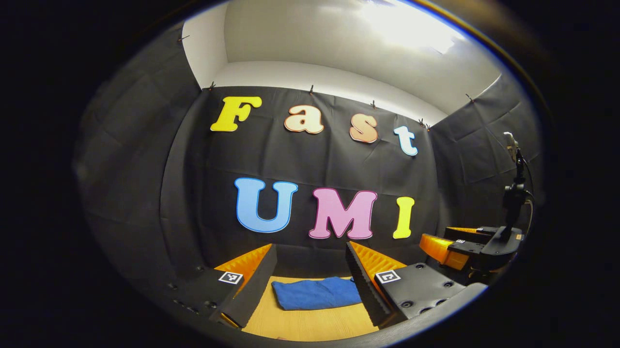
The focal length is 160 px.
the spot at x=331, y=85 range from camera: 1.275 m.
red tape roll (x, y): Not in the image.
the blue garment @ x=317, y=293 distance to camera: 0.557 m.
